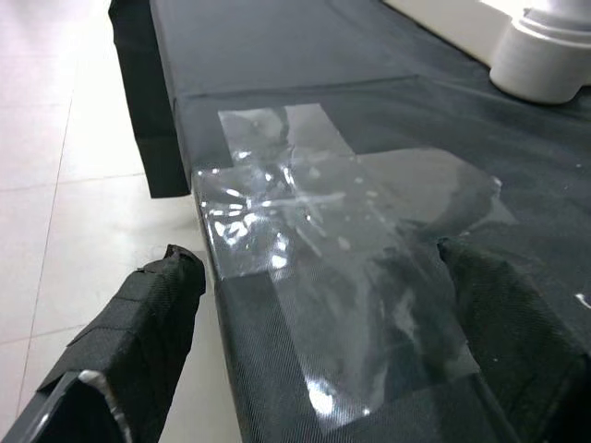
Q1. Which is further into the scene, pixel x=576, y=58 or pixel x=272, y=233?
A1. pixel x=576, y=58

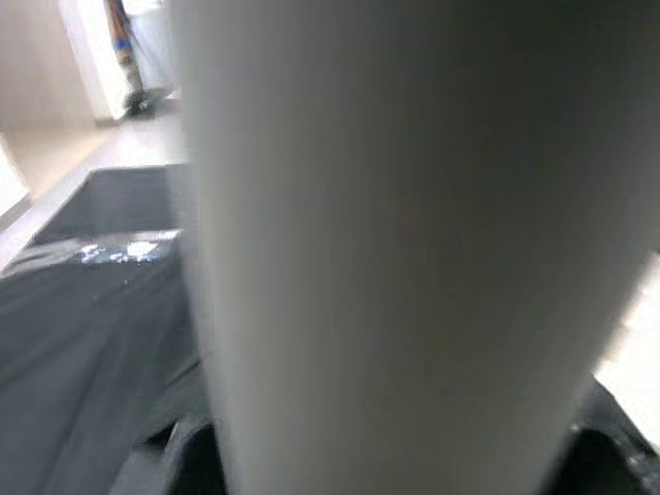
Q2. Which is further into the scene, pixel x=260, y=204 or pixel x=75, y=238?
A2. pixel x=75, y=238

